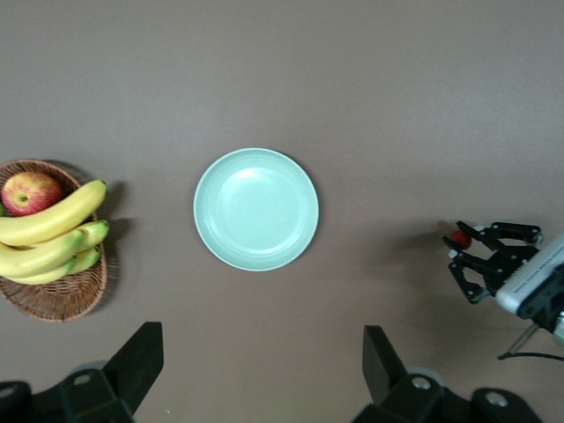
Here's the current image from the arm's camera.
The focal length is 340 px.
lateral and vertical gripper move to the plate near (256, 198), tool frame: left by 37 millimeters, up by 54 millimeters
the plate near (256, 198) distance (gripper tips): 406 millimeters
